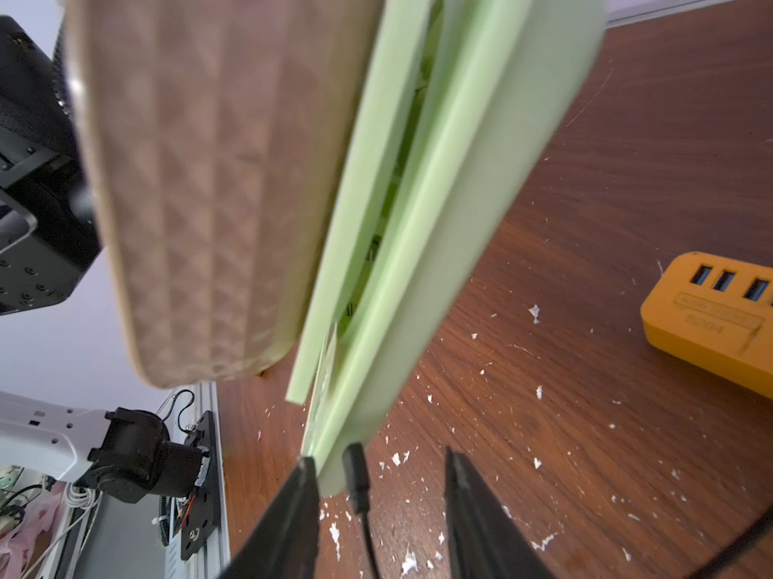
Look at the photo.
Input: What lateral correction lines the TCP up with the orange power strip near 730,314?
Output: Around 17.7 cm to the right.
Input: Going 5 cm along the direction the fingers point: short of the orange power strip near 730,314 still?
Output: yep
